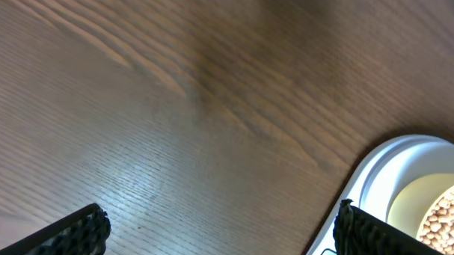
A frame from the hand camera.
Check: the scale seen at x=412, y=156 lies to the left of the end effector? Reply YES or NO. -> NO
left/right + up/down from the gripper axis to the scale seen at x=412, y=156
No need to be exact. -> right 8 inches, down 2 inches
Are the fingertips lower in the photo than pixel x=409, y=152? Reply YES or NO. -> YES
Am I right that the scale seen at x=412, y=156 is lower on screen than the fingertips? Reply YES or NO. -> NO
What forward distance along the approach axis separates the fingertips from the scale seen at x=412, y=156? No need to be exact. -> 5 inches
